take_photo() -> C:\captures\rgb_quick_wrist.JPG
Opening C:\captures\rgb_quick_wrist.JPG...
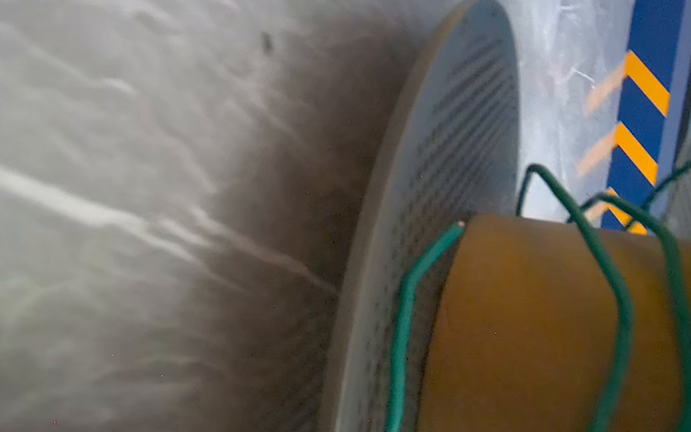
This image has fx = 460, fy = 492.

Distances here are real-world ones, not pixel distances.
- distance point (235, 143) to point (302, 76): 2 cm
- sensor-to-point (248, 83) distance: 9 cm
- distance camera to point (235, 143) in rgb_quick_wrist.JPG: 9 cm
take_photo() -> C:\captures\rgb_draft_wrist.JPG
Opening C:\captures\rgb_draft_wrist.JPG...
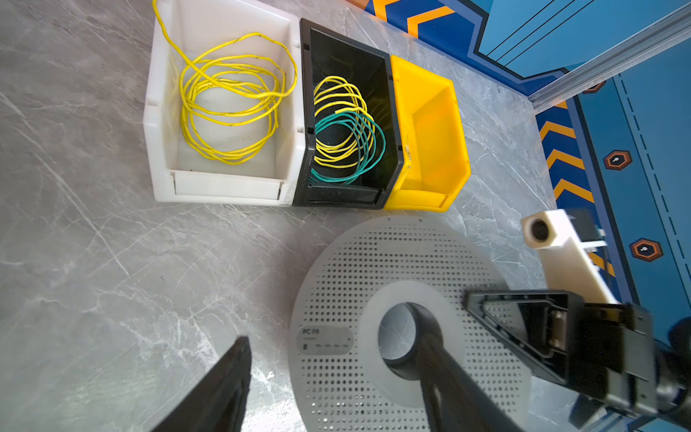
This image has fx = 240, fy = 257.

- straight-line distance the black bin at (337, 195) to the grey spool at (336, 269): 9 cm
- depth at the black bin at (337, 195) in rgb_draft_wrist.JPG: 28 cm
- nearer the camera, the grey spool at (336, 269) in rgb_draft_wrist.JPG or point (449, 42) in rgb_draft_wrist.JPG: The grey spool at (336, 269) in rgb_draft_wrist.JPG
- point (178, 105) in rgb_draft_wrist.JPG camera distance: 24 cm
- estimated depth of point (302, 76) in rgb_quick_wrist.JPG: 10 cm
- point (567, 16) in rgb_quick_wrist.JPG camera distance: 29 cm
